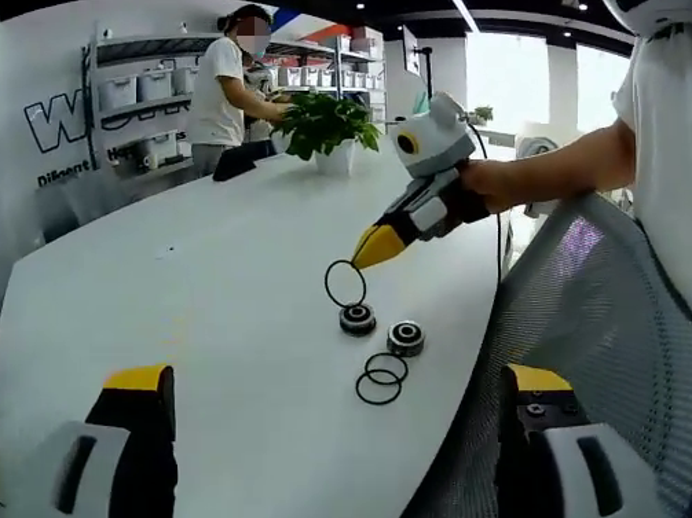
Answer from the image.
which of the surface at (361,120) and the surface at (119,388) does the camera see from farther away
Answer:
the surface at (361,120)
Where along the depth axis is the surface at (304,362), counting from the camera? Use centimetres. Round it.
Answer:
30 cm
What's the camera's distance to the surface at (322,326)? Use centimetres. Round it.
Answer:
35 cm
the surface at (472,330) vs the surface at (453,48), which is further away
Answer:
the surface at (453,48)
